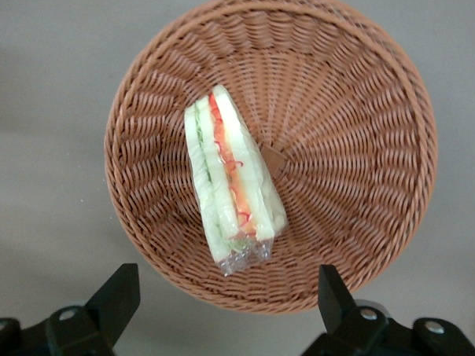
**Question:** Which way, left or right, should the sandwich be dragged across the image to reach the basket at [354, 119]?
A. left
B. right
**Answer:** B

**Question:** In the image, should the basket at [354, 119] move up or down to reach the sandwich?
A. up
B. down
**Answer:** B

**Question:** Is 2.7 centimeters of forward travel enough to carry the fingertips beyond the point where they line up with the sandwich?
A. No
B. Yes
**Answer:** A

